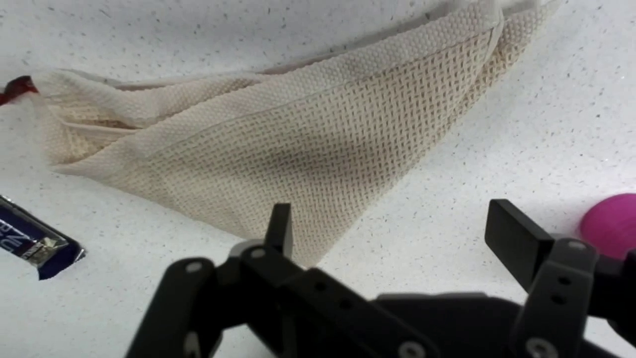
[request] what depth is point column 131, row 18 at
Measure in m.
[reply] 0.215 metres from the camera.
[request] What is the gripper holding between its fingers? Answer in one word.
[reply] Nothing
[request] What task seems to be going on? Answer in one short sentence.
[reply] The gripper seems to be moving in to pick up or fold the cloth.
[request] Let me know the depth of point column 525, row 157. Measure in m.
[reply] Looks like 0.272 metres.
[request] Give me the range from the camera to the tan cloth near column 318, row 164. Measure in m.
[reply] It's roughly 0.240 metres from the lens.
[request] So how far is the tan cloth near column 318, row 164 from point column 448, row 325? Measure in m.
[reply] approx 0.165 metres
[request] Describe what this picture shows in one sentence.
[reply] An open black gripper is above a speckled white surface with a folded tan cloth, a dark blue wrapped item, a bright pink object and a dark red object at the left edge.
